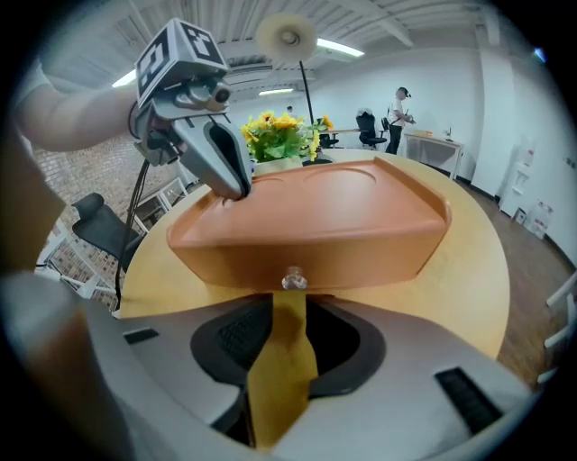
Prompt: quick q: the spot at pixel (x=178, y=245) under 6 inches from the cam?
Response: yes

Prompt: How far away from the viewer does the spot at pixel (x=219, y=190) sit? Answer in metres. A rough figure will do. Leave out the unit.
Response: 0.14

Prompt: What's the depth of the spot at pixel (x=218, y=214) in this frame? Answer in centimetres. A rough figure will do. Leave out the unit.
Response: 13

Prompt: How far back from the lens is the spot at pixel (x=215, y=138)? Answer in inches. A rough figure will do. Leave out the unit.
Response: 5

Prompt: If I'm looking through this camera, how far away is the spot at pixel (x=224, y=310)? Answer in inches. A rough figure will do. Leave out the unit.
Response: 3

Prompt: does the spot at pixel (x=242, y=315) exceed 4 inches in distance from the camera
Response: no

